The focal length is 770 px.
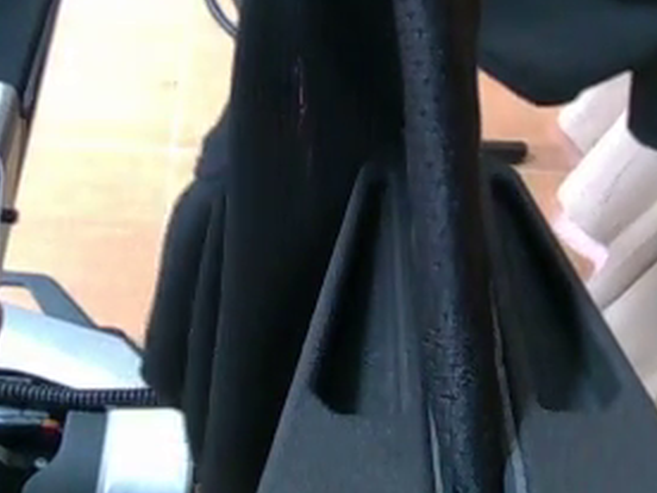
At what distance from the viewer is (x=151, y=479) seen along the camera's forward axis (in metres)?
0.921

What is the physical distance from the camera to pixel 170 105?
1.435 metres

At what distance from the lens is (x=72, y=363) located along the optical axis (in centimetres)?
96.6

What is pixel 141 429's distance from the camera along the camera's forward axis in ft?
3.085

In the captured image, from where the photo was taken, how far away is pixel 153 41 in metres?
1.494

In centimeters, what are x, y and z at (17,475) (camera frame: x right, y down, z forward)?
(-35.7, 26.4, 92.1)

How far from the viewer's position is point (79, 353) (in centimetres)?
97.3

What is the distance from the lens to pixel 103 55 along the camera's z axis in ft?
4.782

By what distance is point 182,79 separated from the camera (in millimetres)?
1465

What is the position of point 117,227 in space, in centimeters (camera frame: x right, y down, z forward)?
(-35.2, -3.3, 131.9)

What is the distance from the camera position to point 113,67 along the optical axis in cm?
145.1
